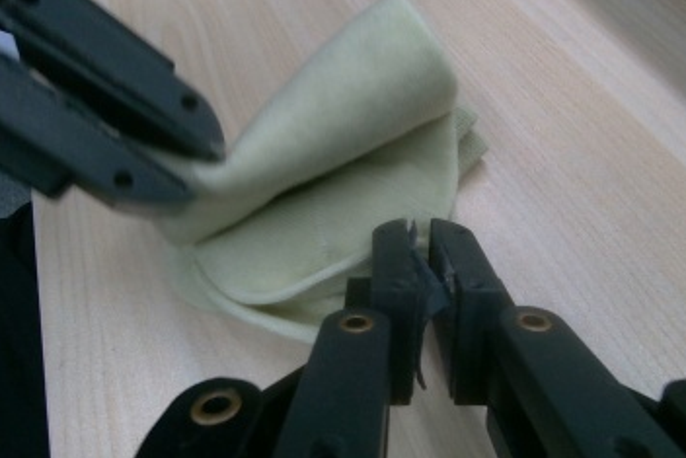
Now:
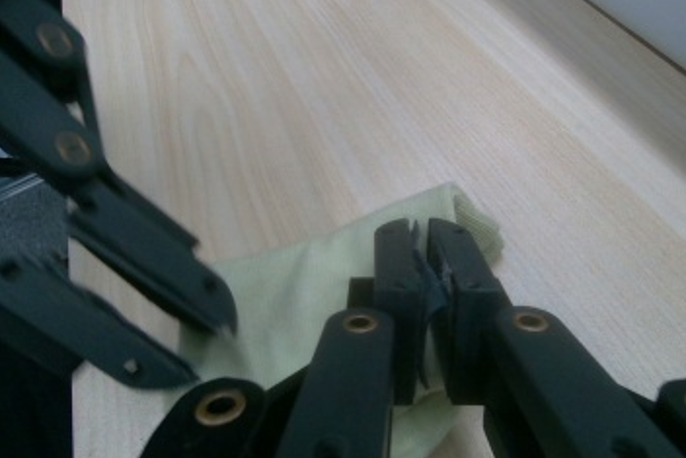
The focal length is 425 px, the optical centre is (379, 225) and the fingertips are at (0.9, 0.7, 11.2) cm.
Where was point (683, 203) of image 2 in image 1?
[667, 114]
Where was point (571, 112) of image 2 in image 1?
[559, 24]
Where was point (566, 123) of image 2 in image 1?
[552, 36]
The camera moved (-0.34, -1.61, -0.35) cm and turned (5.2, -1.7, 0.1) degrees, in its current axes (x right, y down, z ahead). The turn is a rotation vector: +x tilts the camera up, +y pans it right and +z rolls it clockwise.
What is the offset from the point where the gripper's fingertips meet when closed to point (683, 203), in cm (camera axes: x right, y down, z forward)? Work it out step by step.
Same point in image 1: (667, 114)
Lens distortion: small
Without the rotation = (667, 114) rotated by (-5.2, 1.7, -0.1) degrees = (680, 152)
Disparity in y = 152 - 203 = -51 px
Pixels from centre = 152 - 225 = -73 px
Depth = (focal length × move down - pixels from centre × move ahead) / disparity = (425 × (-1.61) - (-73) × (-0.35)) / (-51) = (-684.25 - 25.55) / (-51) = -709.8 / (-51) = 13.9 cm
Right of the camera = (x - centre x) × depth / focal length = (683 - 379) × 13.9 / 425 = 9.9 cm
Down from the camera = (y - centre y) × depth / focal length = (203 - 225) × 13.9 / 425 = -0.7 cm
Offset = (right, down, depth) - fingertips = (9.9, -0.7, 13.9) - (0.9, 0.7, 11.2) = (9.0, -1.4, 2.7) cm
If I closed now, would that point be between the fingertips? no
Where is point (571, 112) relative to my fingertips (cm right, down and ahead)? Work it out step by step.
Same point in image 1: (559, 24)
Lens distortion: small
Without the rotation = (559, 24) rotated by (-5.2, 1.7, -0.1) degrees = (567, 67)
Disparity in y = 67 - 112 = -45 px
Pixels from centre = 67 - 225 = -158 px
Depth = (focal length × move down - pixels from centre × move ahead) / disparity = (425 × (-1.61) - (-158) × (-0.35)) / (-45) = (-684.25 - 55.3) / (-45) = -739.55 / (-45) = 16.4 cm
Right of the camera = (x - centre x) × depth / focal length = (571 - 379) × 16.4 / 425 = 7.4 cm
Down from the camera = (y - centre y) × depth / focal length = (112 - 225) × 16.4 / 425 = -4.4 cm
Offset = (right, down, depth) - fingertips = (7.4, -4.4, 16.4) - (0.9, 0.7, 11.2) = (6.5, -5.1, 5.2) cm
If I closed now, would that point be between the fingertips? no
